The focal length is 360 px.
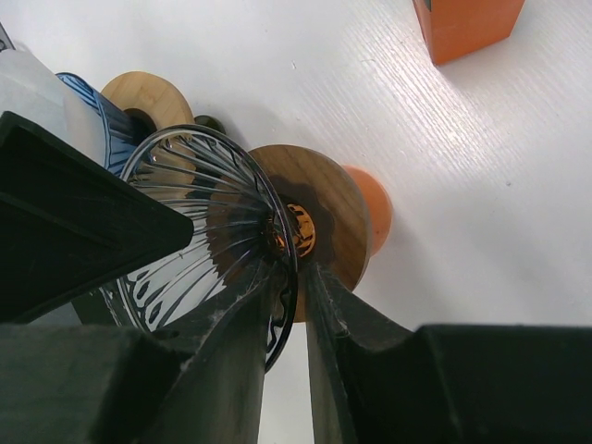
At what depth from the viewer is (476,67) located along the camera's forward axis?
27.6 cm

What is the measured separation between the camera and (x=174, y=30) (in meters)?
0.393

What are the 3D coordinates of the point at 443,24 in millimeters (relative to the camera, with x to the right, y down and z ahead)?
(91, -118, 218)

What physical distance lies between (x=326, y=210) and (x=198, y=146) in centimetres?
7.1

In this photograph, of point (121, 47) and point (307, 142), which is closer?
point (307, 142)

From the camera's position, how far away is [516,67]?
10.44 inches

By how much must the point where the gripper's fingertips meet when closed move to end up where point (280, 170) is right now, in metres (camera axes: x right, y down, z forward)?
(-0.004, -0.045, 0.047)

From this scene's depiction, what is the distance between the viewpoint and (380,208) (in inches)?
11.55

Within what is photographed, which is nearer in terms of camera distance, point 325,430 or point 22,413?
point 22,413

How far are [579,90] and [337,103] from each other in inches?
6.98

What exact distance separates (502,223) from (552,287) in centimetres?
5.8

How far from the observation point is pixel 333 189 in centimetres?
18.6

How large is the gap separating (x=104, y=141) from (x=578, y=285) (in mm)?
350

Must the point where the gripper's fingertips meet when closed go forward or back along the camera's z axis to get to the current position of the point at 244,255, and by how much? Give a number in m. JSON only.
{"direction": "forward", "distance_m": 0.052}

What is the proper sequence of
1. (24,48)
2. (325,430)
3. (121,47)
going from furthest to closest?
(24,48)
(121,47)
(325,430)

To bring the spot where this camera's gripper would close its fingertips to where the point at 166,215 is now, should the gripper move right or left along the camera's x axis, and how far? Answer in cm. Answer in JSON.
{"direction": "left", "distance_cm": 5.1}

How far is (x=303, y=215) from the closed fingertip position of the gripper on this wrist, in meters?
0.048

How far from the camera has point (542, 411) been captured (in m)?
0.029

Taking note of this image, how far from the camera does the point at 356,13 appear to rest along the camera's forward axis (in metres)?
0.310

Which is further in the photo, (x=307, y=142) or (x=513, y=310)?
(x=307, y=142)

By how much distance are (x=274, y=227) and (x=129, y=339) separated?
0.157m

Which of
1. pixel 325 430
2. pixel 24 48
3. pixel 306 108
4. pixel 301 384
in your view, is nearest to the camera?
pixel 325 430

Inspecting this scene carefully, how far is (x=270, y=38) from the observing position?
0.346 m

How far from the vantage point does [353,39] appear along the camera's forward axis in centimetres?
31.3

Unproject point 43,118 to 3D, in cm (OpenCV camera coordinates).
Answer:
(-15.6, -6.2, 22.4)

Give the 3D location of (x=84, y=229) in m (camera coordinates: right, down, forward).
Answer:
(-0.074, 0.004, 0.128)

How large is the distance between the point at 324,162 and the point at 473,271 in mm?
180
